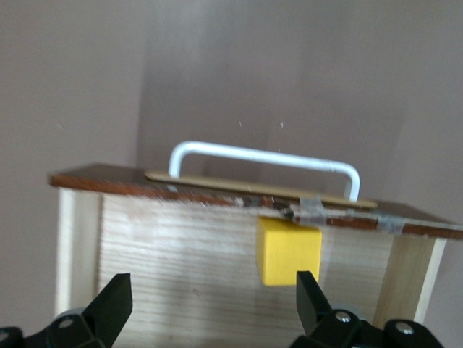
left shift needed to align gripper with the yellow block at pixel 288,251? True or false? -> false
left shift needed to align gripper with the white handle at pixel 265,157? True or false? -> false
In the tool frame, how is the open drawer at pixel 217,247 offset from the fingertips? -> 0.4cm left / 2.7cm down / 11.7cm forward
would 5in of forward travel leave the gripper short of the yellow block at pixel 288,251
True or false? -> false
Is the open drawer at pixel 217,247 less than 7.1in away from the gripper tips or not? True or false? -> true
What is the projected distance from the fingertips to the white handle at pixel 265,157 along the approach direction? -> around 8.0cm
